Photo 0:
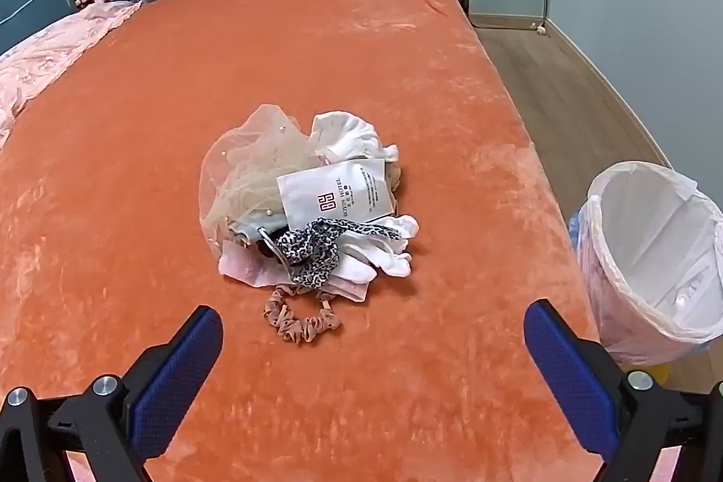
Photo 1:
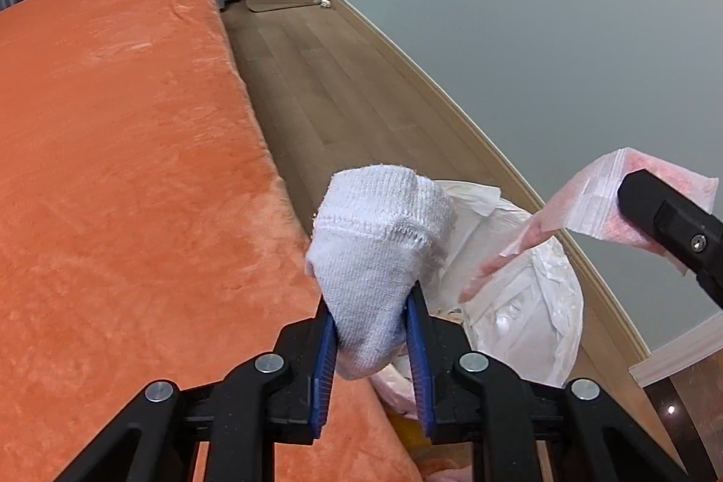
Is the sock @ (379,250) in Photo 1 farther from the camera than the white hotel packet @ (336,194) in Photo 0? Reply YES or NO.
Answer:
NO
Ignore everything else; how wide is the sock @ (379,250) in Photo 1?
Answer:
3.2 cm
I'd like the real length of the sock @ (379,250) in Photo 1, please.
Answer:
5.7 cm
